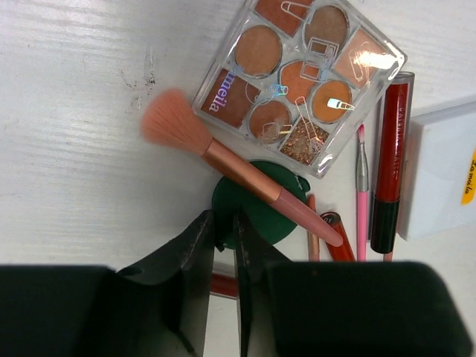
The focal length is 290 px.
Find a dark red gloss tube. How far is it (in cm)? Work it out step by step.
Position in the image: (391, 155)
Edges: (378, 169), (402, 171)
Size in pixels = sqrt((402 - 378)^2 + (171 - 169)^2) = 24 px
Actual size ≈ 1.2 cm
Depth = focal length * actual size / size in pixels = 290 * 1.2 / 24 = 14.5 cm
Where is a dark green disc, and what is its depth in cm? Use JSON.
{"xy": [256, 211], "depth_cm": 14.1}
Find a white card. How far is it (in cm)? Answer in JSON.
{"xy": [447, 168], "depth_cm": 15.5}
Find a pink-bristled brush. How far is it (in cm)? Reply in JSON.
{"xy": [224, 160], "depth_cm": 11.9}
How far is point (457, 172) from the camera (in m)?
0.158
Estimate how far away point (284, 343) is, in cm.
3.0
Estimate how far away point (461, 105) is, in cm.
14.8
